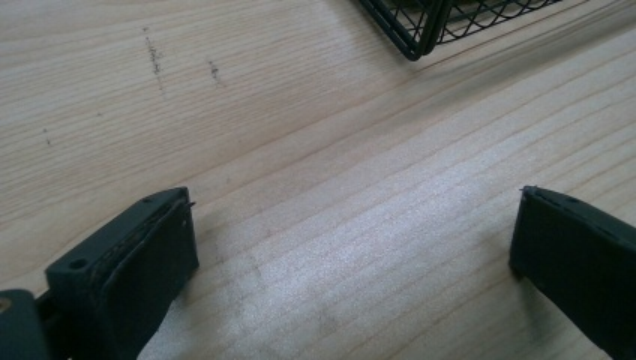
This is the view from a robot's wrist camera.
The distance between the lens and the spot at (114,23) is 14 centimeters.
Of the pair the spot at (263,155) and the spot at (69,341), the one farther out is the spot at (263,155).
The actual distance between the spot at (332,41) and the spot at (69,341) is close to 13 centimeters.
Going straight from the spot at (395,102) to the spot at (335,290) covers 7 centimeters.
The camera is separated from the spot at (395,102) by 12 centimeters.
